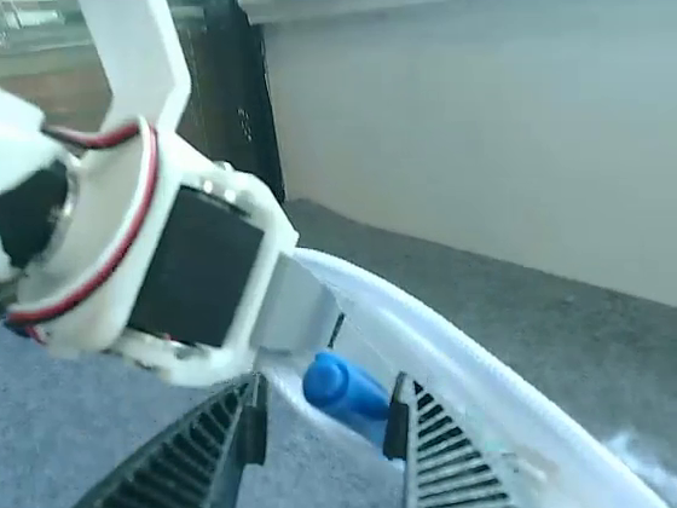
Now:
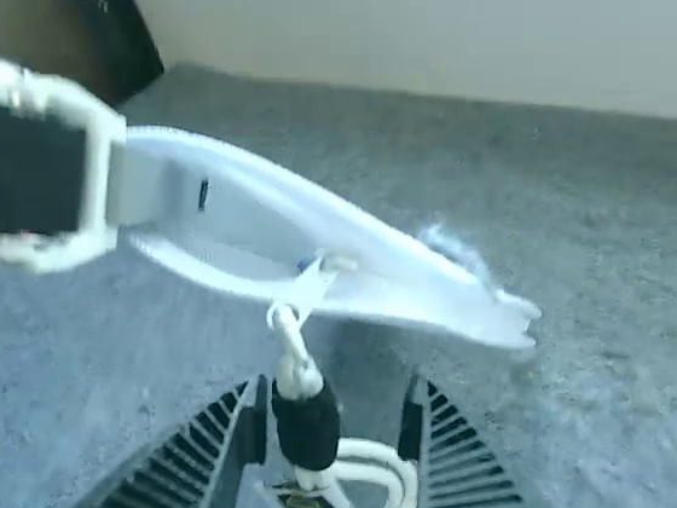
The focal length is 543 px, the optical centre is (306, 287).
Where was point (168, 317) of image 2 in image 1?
hidden
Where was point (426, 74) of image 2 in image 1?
[560, 255]
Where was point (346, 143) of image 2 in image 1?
[463, 306]
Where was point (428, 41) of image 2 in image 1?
[569, 224]
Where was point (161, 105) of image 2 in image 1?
hidden
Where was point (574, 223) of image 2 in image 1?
out of view
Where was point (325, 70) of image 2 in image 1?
[450, 232]
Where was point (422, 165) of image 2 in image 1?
[549, 348]
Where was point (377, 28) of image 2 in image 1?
[515, 202]
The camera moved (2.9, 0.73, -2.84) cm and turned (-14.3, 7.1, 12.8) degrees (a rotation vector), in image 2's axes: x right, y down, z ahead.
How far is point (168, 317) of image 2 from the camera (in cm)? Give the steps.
In image 1: hidden, so can't triangulate
Estimated depth ≈ 39.5 cm
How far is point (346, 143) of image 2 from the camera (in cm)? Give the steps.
In image 1: (463, 306)
Lens distortion: small
Corrected for the turn = (463, 306) rotated by (14.3, -7.1, -12.8) degrees = (381, 143)
Shift in x = 381 - 346 = 35 px
Pixels from centre = 381 - 306 = 75 px
Depth = (focal length × move right - pixels from centre × move ahead) / shift = (543 × 2.9 - 75 × (-2.84)) / 35 = (1574.7 - (-213)) / 35 = 1787.7 / 35 = 51.1 cm
